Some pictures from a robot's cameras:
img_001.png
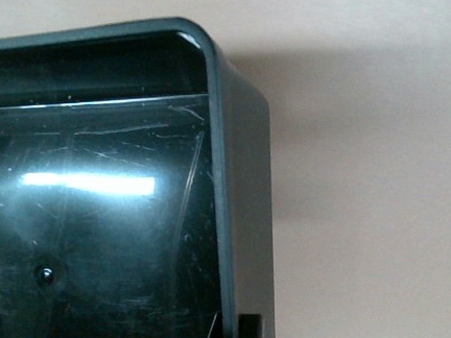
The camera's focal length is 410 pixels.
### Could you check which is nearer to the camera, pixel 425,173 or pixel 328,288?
Pixel 425,173 is closer to the camera.

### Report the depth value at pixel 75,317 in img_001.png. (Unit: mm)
About 257 mm from the camera.

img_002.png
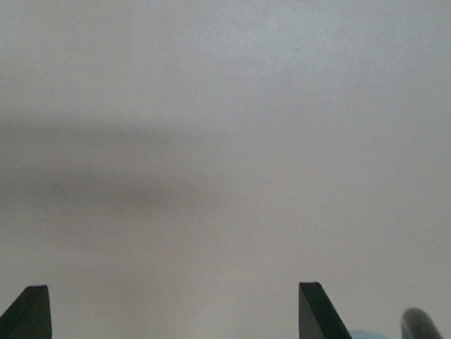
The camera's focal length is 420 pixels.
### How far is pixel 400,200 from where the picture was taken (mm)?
Roughly 650 mm from the viewpoint.

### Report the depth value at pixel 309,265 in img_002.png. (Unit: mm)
It's 667 mm away.

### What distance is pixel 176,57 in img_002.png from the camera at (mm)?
591 mm.

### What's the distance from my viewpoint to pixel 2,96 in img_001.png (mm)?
224 mm.

